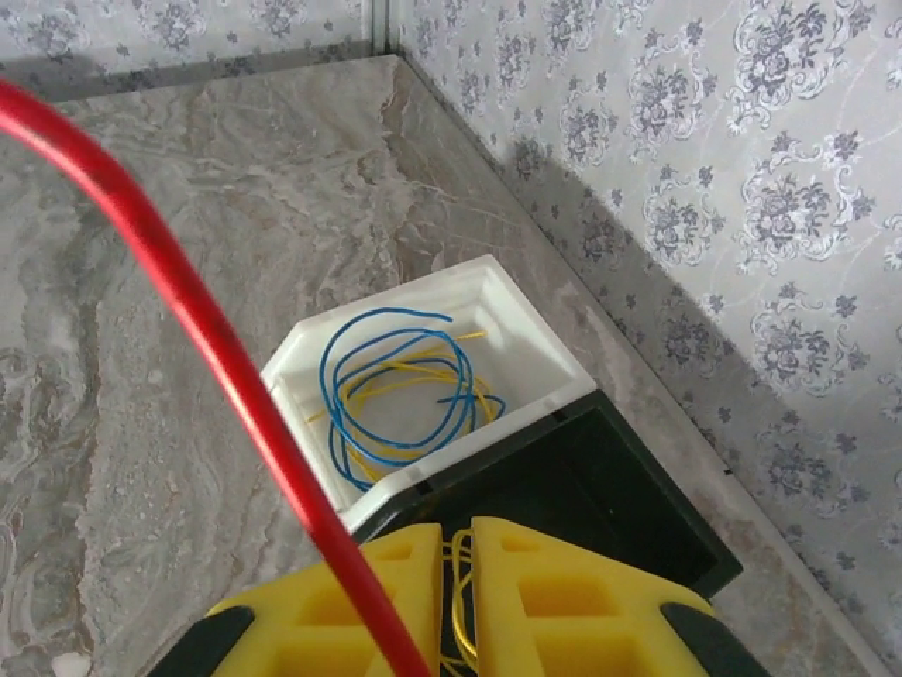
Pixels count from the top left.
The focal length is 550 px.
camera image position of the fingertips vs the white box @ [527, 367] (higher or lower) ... lower
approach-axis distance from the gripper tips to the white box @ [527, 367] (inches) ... 10.2
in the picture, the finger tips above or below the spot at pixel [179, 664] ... above
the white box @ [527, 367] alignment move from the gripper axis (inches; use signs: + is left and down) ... (-2.0, 4.1)
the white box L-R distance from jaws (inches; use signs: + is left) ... -2.0
